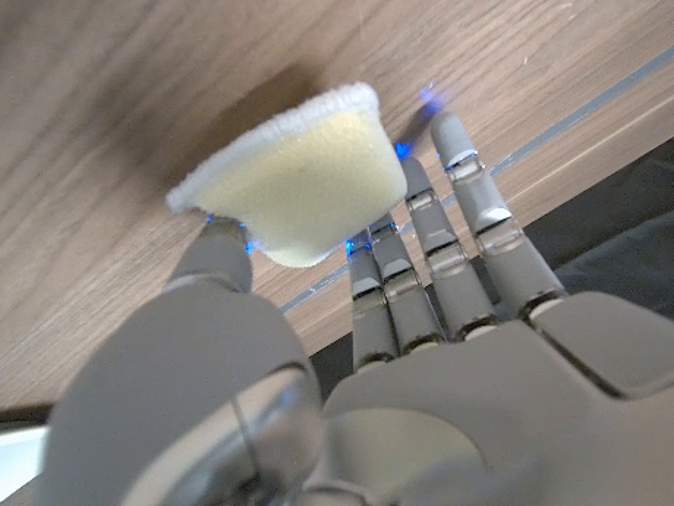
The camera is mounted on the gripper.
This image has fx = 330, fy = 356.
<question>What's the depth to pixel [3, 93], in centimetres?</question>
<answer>It's 8.6 cm away.</answer>
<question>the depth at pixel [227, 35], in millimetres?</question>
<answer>Maybe 92 mm.</answer>
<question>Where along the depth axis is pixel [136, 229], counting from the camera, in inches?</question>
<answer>About 5.6 in.</answer>
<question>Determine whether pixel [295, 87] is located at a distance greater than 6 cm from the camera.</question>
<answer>yes</answer>
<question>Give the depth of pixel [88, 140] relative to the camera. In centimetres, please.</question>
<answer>Pixel [88, 140] sits about 10.3 cm away.</answer>
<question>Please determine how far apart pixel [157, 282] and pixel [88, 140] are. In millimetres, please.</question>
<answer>Around 91 mm, point to point.</answer>
